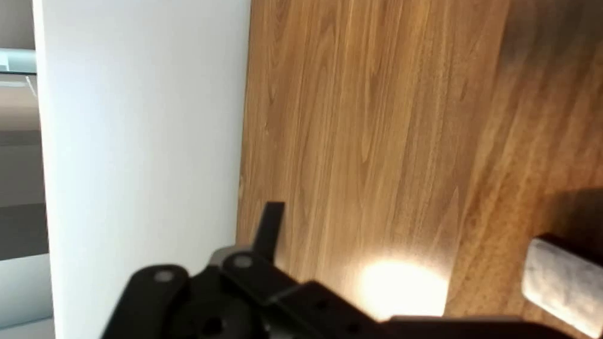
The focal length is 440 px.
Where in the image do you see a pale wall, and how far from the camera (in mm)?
[141, 130], 768 mm

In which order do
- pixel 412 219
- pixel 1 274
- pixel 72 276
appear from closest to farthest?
pixel 412 219 < pixel 72 276 < pixel 1 274

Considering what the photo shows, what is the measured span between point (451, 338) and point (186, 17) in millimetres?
749

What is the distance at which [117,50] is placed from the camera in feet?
2.34

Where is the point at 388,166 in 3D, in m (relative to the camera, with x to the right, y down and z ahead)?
(0.102, -0.004, 0.517)

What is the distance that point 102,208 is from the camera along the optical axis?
0.78 meters

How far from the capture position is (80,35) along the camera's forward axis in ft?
2.25

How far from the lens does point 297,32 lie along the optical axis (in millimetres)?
663

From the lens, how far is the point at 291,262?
2.387 feet

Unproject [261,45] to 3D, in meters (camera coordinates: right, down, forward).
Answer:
(-0.068, -0.213, 0.757)

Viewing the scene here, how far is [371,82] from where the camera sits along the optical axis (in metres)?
0.53

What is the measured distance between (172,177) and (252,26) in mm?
308

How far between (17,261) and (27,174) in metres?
1.90

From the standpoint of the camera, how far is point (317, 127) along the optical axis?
0.63 metres

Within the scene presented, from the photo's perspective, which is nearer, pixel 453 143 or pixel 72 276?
pixel 453 143

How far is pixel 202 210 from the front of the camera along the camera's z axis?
2.824 ft

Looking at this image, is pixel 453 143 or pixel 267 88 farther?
pixel 267 88

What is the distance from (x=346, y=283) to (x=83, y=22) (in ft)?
1.81
